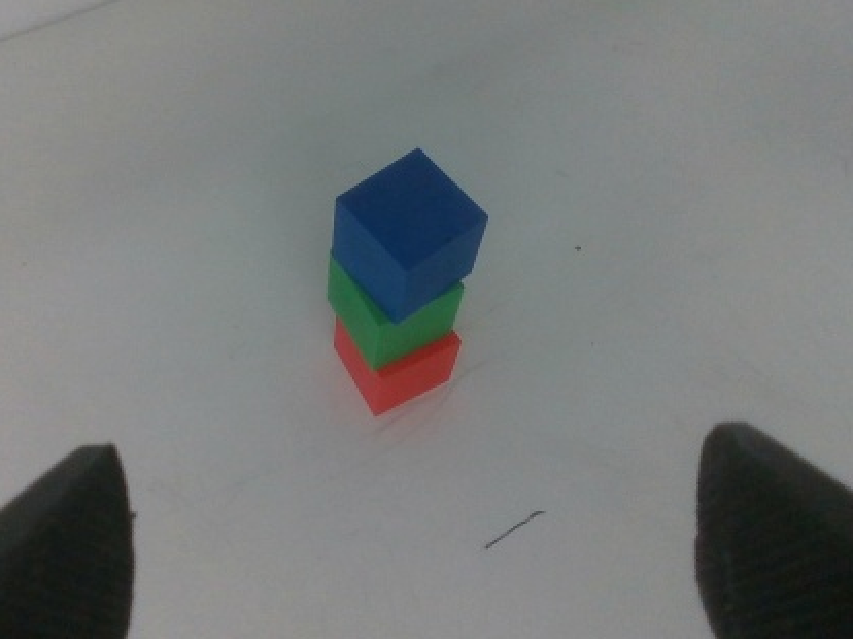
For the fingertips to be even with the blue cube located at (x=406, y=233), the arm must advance 28.0 cm.
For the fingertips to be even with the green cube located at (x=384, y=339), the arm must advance 30.4 cm.
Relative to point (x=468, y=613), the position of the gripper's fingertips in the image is higher.
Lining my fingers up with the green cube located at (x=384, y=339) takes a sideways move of 0.7 cm to the left.
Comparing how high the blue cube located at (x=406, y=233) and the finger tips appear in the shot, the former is higher.
